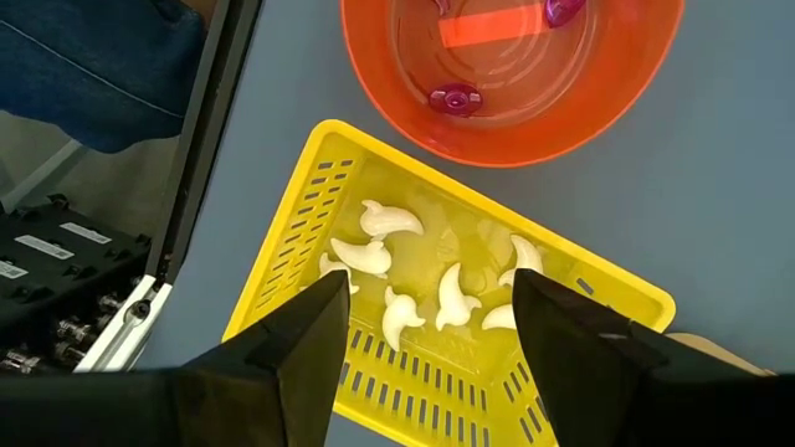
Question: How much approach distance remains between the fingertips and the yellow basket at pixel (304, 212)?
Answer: Approximately 6 centimetres

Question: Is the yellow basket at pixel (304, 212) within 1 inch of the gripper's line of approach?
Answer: No

